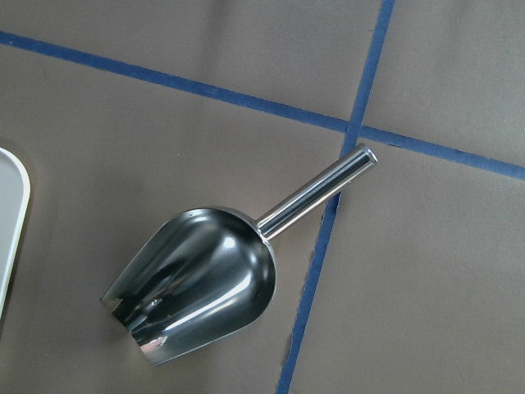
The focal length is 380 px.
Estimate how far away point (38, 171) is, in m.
0.31
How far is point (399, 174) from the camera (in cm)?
31.3
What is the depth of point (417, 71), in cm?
30.9
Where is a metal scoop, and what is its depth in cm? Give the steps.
Pixel: (198, 278)
Endpoints: (130, 333), (369, 148)
Span in the image = √((369 - 130)² + (333 - 148)²) = 302 px
Physical span ≈ 23.9 cm
Distance = focal length · physical span / span in the image = 380 · 23.9 / 302 = 30.1 cm
